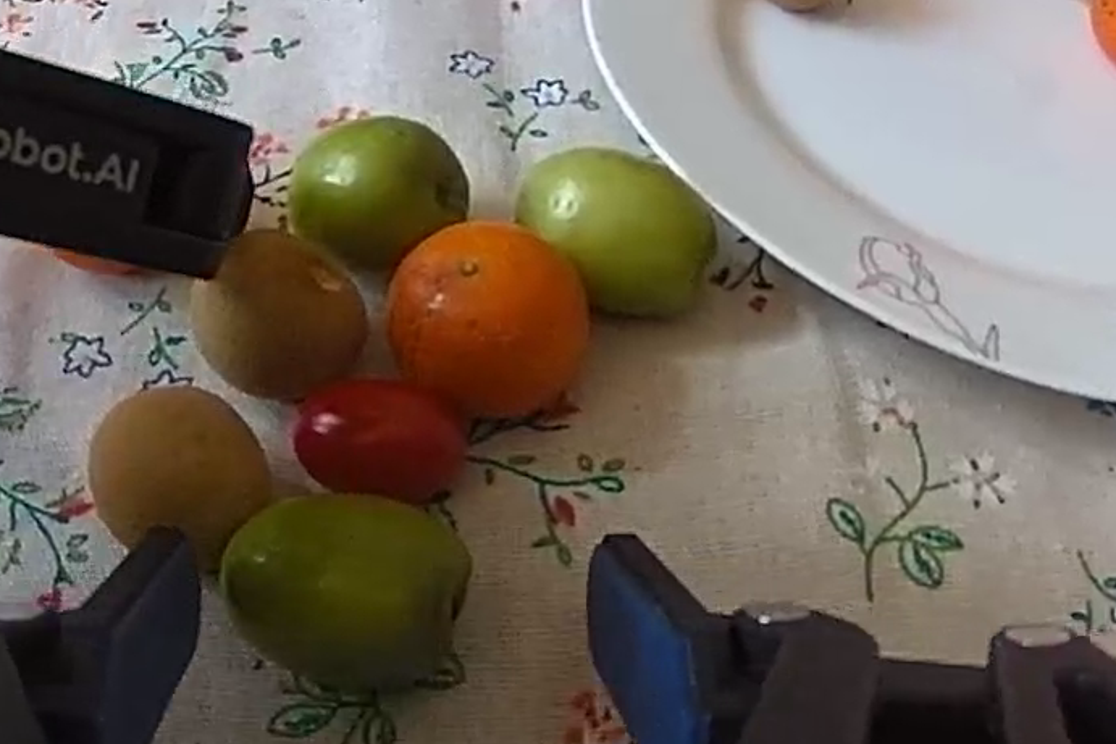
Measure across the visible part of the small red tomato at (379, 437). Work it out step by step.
Physical size ≈ 2.7 cm
Edge pixels: (292, 423), (466, 452)
Apparent size = √((466 − 292)² + (452 − 423)²) = 176 px
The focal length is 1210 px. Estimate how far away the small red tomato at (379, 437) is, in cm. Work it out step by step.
Depth = focal length × physical size ÷ apparent size = 1210 × 2.7 ÷ 176 = 18.6 cm
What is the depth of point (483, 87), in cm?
25.9
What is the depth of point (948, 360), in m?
0.196
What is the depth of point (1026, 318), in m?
0.188
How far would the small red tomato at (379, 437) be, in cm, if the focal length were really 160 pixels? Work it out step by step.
Depth = focal length × physical size ÷ apparent size = 160 × 2.7 ÷ 176 = 2.5 cm
